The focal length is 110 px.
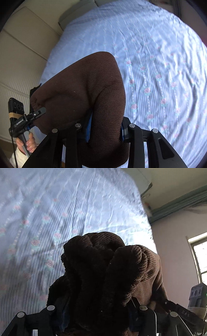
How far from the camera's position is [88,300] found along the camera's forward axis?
8.2 centimetres

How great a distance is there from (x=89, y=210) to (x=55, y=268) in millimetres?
285

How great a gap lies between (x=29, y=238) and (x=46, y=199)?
0.16 m

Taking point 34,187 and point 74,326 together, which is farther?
point 34,187

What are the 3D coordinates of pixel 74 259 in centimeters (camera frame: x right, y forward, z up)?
(-2.7, 9.5, -0.7)

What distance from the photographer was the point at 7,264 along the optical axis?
0.17m

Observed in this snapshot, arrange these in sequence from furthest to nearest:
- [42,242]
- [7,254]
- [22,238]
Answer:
[42,242] > [22,238] > [7,254]

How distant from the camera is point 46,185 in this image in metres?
0.31

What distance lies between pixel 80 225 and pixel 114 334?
1.150 feet

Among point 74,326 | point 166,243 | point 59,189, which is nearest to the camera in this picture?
point 74,326

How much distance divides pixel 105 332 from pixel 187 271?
1.69 metres

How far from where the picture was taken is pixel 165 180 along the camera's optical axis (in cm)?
143.6

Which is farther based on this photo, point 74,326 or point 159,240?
point 159,240

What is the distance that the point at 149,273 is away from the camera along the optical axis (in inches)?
4.15

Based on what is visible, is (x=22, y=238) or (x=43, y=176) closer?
(x=22, y=238)

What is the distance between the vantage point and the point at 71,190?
0.39 meters

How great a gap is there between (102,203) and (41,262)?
0.43 m

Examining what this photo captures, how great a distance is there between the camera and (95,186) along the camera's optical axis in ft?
1.80

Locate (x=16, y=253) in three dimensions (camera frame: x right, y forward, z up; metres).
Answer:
(-0.206, 0.192, 0.001)

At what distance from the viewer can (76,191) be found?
416 millimetres

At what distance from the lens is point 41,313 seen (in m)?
0.06

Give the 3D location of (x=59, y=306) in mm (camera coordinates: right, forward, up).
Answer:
(-34, 71, -43)

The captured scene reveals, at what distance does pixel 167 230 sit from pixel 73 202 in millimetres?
1847
